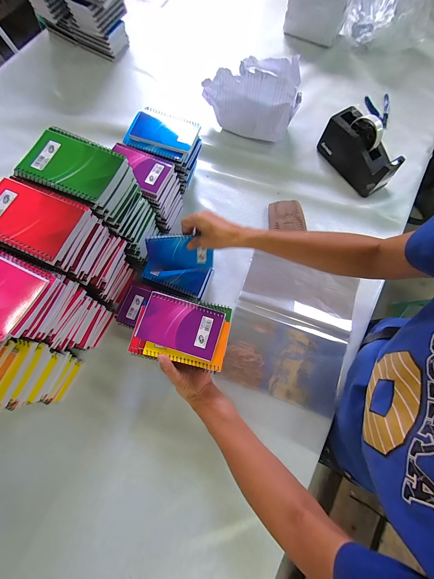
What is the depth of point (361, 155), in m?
0.548
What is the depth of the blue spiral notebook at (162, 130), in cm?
48.4
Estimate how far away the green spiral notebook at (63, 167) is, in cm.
33.1
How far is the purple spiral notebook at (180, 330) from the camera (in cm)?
38.6
